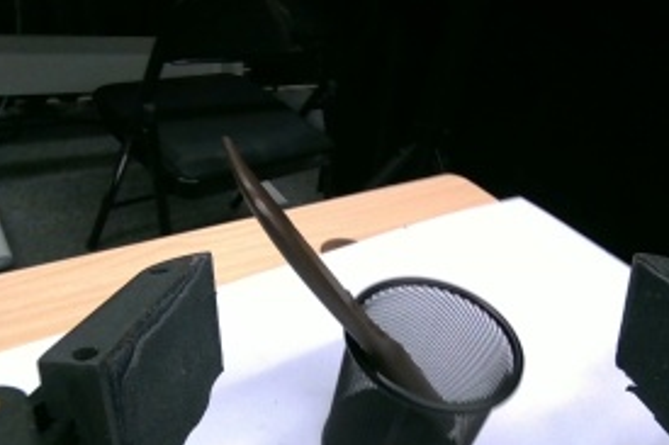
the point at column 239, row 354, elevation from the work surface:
0.0 cm
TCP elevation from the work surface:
20.4 cm
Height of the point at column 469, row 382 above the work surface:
5.8 cm
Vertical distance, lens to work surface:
27.2 cm
